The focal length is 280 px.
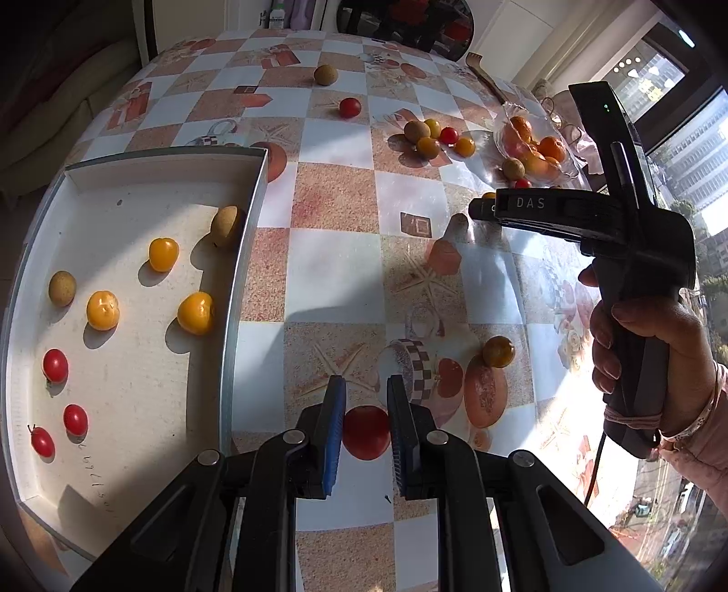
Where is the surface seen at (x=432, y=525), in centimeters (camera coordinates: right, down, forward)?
(4.5, 14.6, 14.7)

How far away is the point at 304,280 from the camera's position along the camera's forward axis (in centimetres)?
17.4

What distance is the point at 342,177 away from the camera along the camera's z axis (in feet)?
0.671

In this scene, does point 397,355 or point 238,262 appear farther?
point 397,355

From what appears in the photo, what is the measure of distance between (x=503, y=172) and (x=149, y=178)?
351 mm

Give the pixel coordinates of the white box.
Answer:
(137,177)

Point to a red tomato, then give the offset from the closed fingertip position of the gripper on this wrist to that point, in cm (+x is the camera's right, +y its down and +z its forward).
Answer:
(366, 432), offset (0.0, 1.5, -2.2)

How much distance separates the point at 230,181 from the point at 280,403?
162 millimetres

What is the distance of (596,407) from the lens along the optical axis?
0.689ft

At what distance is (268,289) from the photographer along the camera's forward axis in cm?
16.7

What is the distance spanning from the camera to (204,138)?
188 mm

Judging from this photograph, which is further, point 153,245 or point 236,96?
point 236,96

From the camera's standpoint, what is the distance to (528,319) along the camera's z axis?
0.211 metres

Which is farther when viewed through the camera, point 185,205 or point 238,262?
point 185,205

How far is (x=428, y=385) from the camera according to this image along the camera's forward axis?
0.175 metres

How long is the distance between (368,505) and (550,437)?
164mm

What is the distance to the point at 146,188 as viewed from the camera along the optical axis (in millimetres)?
158

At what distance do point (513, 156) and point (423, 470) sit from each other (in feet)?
1.075

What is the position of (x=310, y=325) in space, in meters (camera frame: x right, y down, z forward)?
(-0.034, 0.009, 0.167)
